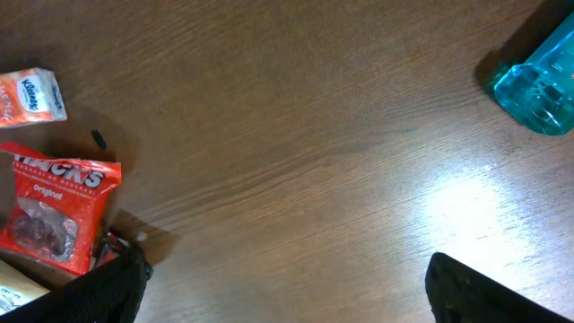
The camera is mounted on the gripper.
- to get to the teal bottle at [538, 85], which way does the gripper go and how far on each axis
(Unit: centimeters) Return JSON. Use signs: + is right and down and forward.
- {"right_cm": 23.5, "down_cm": -2.3, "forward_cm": 20.3}
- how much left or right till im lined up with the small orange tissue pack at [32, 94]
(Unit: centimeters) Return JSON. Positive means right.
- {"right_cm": -25.6}
